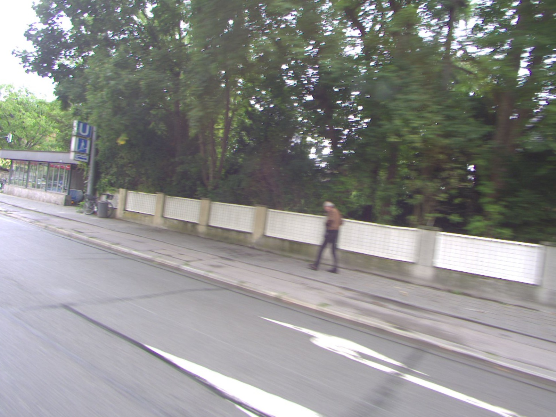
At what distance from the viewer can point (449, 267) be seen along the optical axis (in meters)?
8.68

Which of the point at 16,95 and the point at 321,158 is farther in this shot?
the point at 16,95

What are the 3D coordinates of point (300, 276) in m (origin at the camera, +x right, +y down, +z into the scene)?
(0.56, 1.63, 8.43)

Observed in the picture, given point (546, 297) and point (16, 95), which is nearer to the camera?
point (546, 297)

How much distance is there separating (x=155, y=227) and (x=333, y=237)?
30.5 feet

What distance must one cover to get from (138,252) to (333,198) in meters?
5.83

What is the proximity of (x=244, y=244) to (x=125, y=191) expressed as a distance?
777 centimetres

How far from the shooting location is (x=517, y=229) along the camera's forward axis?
828 centimetres

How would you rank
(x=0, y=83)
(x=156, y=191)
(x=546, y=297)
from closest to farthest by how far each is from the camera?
(x=546, y=297) < (x=156, y=191) < (x=0, y=83)

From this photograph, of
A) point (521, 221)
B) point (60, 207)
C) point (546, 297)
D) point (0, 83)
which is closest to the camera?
point (546, 297)

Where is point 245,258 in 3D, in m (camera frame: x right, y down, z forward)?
(-0.96, 1.40, 10.10)

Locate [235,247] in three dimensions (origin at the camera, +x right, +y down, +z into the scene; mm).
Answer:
(-1455, 1310, 11876)

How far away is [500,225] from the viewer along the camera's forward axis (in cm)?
873

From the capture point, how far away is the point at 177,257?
9281 mm

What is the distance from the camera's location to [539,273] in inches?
303

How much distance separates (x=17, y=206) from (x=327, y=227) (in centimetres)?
1711

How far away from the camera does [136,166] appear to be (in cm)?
1642

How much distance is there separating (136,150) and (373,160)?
11.2 m

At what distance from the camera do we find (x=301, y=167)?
11.2 meters

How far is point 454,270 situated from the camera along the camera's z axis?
8612mm

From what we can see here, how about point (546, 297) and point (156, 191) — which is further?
point (156, 191)

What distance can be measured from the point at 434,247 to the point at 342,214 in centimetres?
255

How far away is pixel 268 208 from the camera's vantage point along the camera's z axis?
12.2 m
